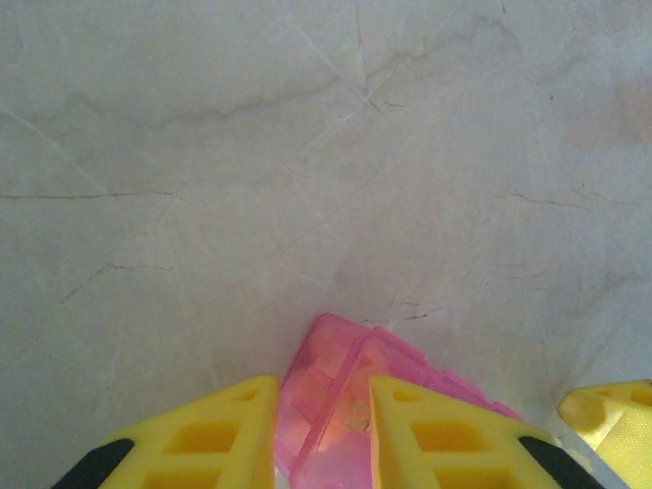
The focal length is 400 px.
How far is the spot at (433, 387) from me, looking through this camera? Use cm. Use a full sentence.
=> Seen from the camera, the spot at (433, 387) lies at a depth of 10.5 centimetres.
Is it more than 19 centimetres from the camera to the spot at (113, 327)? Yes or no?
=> no
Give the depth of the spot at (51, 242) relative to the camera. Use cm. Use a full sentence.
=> The distance between the lens and the spot at (51, 242) is 7.6 centimetres.
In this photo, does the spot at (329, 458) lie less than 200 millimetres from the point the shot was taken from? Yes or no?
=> yes
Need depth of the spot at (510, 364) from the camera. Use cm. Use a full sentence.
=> The spot at (510, 364) lies at roughly 16.3 centimetres from the camera.
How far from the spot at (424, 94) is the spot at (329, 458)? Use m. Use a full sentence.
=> The segment joining the spot at (329, 458) and the spot at (424, 94) has a length of 0.105 metres.
